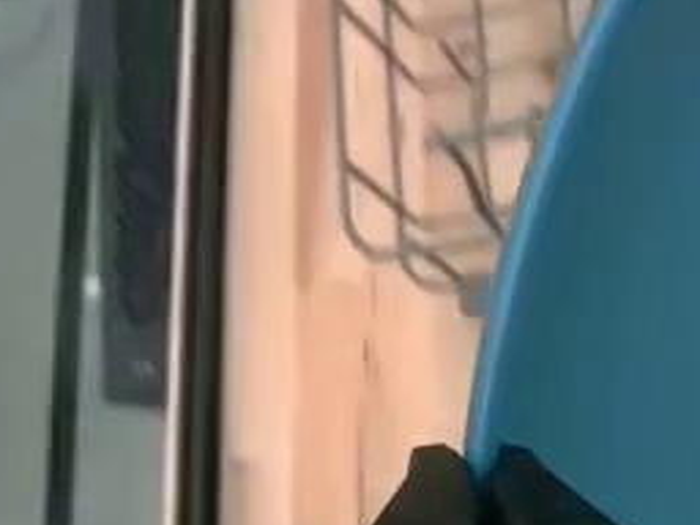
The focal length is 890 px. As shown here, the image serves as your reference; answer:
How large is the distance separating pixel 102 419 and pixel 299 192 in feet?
3.973

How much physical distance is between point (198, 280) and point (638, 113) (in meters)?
0.481

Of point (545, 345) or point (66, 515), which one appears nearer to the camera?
point (545, 345)

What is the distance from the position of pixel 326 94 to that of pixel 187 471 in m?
0.255

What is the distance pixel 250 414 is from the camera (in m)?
0.552

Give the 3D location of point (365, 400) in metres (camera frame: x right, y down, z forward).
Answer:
(0.009, 0.081, 0.514)

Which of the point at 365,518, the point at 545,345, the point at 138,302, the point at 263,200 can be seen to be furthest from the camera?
the point at 138,302

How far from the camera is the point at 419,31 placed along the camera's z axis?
559mm

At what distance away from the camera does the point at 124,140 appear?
93.4cm

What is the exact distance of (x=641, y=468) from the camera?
0.119m

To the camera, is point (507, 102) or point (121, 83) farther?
point (121, 83)

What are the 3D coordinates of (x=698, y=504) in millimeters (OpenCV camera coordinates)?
(50, 35, 121)

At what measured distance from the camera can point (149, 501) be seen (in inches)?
61.38

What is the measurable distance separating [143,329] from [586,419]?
0.780 metres

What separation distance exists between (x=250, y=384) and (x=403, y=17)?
0.247 meters

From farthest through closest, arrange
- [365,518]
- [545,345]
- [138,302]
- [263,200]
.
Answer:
[138,302] > [263,200] > [365,518] > [545,345]

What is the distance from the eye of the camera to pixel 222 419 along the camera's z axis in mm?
559

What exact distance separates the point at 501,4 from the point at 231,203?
21.4 centimetres

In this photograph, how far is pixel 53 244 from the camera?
1838 millimetres

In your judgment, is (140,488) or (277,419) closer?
(277,419)

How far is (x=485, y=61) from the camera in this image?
0.521 m

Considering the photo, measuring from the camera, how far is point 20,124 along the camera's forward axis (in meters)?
1.972

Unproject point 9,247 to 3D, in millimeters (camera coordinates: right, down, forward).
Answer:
(-705, -27, 1900)
